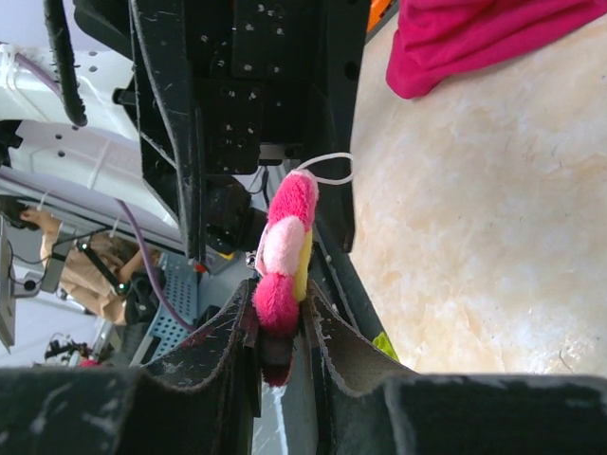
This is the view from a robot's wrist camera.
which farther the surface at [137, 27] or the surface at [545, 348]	the surface at [545, 348]
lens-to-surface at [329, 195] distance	17 cm
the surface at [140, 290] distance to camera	82 cm
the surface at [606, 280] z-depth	21 cm
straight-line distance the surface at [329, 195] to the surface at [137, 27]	10 cm
